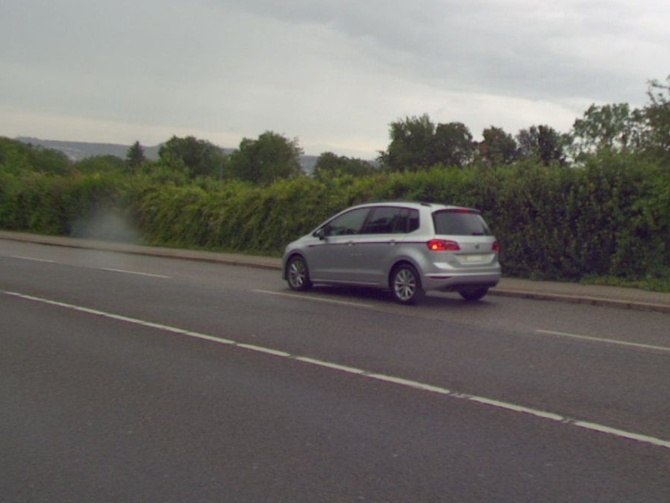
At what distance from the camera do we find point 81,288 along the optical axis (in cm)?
1444

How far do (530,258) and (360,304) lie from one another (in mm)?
2792

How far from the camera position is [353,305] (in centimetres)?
1175

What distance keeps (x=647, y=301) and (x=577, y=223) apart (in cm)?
320

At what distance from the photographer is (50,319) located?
10.3 m

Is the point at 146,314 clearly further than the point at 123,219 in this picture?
No

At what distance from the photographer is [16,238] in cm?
3576

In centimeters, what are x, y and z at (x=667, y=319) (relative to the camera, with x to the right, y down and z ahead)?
(484, 99, 1046)

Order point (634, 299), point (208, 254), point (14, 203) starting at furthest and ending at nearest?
point (14, 203) > point (208, 254) > point (634, 299)

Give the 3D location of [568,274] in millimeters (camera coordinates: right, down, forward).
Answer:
(4648, 462, 14534)

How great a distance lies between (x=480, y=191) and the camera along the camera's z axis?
16656 mm

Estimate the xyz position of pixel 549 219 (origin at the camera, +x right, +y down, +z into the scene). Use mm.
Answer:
(4463, -622, 15252)

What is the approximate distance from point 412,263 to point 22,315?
5214 millimetres

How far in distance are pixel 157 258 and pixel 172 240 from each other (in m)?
3.89

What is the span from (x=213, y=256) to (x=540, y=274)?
14535 mm

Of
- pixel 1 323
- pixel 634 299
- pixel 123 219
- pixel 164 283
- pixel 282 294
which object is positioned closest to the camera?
pixel 1 323

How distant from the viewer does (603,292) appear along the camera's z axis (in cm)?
1305

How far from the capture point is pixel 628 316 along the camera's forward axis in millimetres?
10613

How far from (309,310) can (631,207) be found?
6825 millimetres

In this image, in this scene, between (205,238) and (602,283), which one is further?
(205,238)

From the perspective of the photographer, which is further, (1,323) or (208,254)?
(208,254)

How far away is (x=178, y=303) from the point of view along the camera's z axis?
11928 millimetres

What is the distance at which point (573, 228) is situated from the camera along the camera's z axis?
14636 mm
